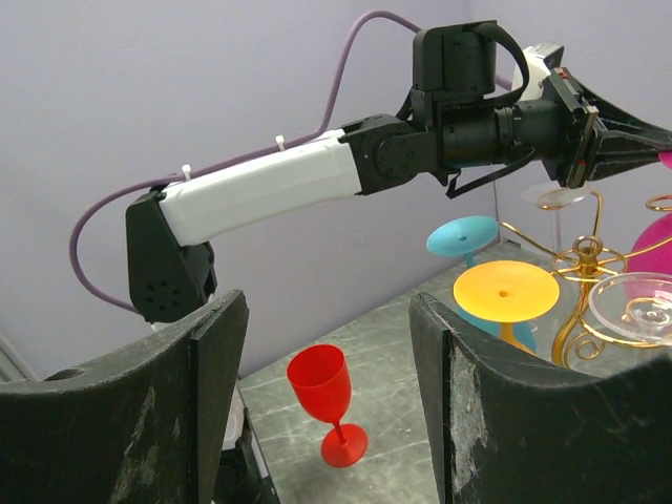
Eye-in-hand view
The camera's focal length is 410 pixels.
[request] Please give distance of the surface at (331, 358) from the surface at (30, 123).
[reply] That's roughly 55.5 centimetres.
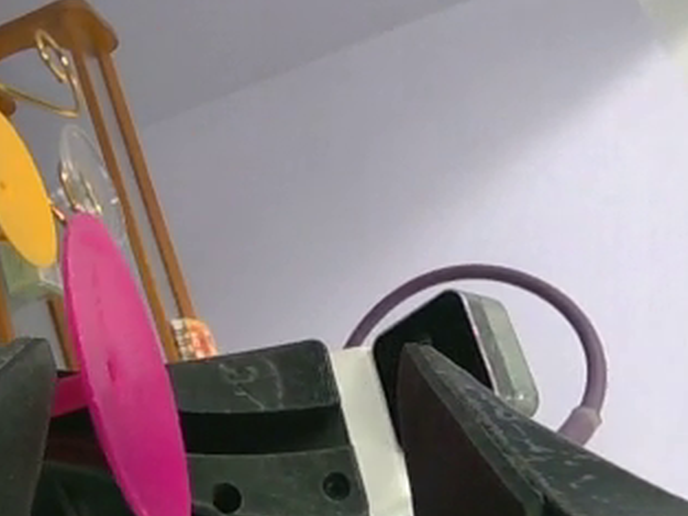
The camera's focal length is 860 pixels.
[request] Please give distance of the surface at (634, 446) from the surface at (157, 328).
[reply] That's roughly 53.1 centimetres.
